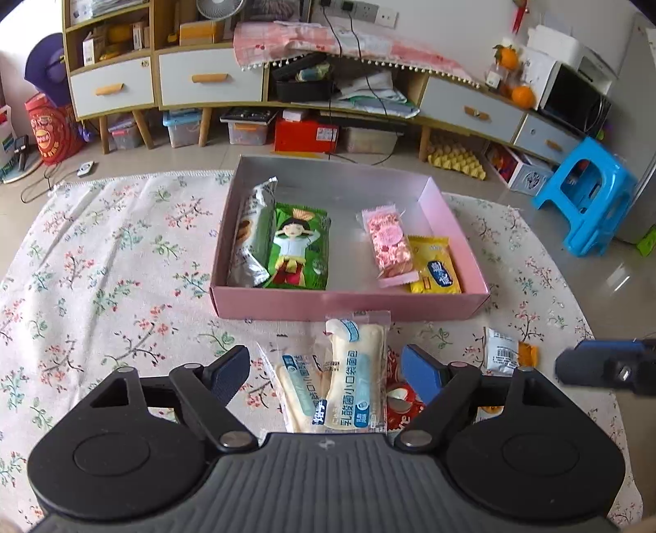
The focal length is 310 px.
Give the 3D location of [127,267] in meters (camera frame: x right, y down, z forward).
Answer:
(-0.205, -0.012, 0.269)

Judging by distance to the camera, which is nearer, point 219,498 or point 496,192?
point 219,498

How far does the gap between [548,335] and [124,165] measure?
1.306 meters

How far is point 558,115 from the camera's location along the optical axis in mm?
888

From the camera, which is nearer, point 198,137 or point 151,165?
point 151,165

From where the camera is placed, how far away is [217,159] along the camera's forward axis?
989mm

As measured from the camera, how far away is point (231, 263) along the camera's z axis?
0.263 meters

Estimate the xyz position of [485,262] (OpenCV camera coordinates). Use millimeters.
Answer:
(211, -21, 363)

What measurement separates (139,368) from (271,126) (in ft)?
3.483

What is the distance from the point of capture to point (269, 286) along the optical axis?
24.3 centimetres

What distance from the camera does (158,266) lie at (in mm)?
277

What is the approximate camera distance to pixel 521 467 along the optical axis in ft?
0.143

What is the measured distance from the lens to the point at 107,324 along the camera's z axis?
8.95 inches

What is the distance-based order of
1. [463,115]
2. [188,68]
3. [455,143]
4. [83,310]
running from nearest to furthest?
[83,310] < [188,68] < [463,115] < [455,143]

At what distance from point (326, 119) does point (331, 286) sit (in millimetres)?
889

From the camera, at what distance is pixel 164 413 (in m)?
0.191

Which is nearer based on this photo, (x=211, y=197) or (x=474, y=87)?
(x=211, y=197)

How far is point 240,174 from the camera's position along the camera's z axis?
332mm

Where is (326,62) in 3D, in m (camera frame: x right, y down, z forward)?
(0.005, -0.703, 0.811)

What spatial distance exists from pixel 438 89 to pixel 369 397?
110.0 cm

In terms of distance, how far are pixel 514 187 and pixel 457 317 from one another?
1277mm

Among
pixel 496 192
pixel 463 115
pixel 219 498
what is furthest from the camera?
pixel 496 192

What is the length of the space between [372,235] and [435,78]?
0.910m
